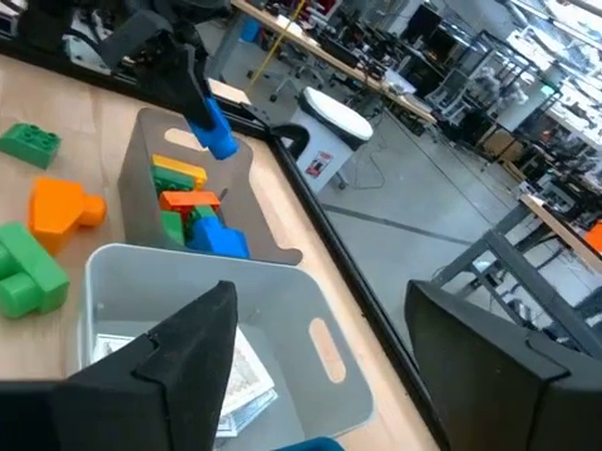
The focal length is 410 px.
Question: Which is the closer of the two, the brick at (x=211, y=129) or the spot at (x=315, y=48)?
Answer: The brick at (x=211, y=129).

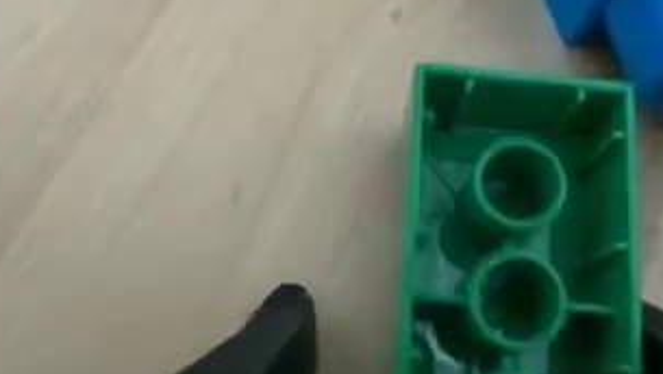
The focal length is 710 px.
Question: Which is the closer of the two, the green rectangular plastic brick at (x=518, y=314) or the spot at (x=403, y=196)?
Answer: The green rectangular plastic brick at (x=518, y=314).

